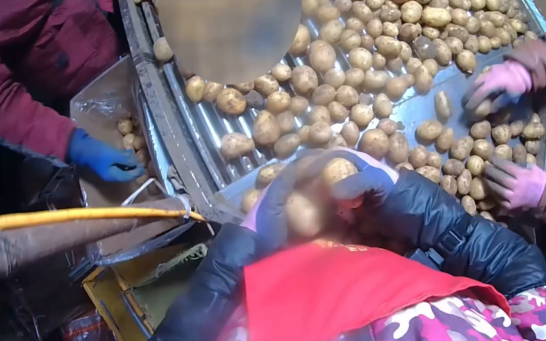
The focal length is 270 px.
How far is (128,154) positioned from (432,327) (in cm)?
57.4

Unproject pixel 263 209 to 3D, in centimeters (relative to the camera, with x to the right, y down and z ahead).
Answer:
(-1.4, 5.5, 37.6)

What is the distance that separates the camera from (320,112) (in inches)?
18.24

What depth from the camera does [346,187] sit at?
30.9 cm

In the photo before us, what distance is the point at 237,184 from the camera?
20.48 inches

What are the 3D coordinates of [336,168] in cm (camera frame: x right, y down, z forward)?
(7.8, -0.2, 32.7)

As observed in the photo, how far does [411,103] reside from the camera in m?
0.483

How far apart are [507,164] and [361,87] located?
1.085 feet

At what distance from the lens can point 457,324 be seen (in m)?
0.123

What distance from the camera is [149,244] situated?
1.664 ft

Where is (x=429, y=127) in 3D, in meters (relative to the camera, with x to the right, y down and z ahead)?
(0.293, -0.086, 0.442)

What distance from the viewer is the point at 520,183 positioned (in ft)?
1.081

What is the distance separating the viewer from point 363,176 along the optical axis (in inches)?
12.27

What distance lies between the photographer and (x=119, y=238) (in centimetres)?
57.3
